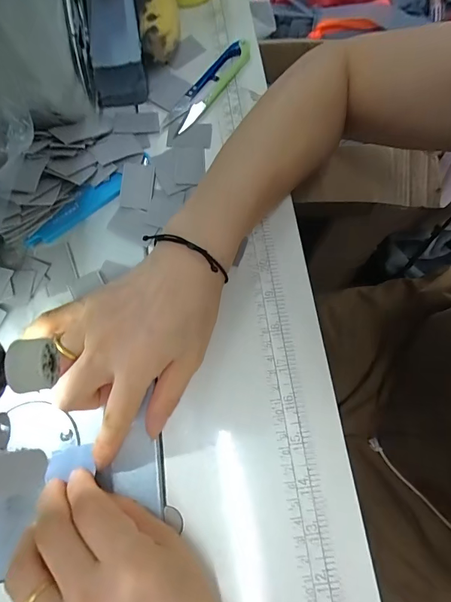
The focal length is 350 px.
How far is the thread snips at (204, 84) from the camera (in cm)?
31.9
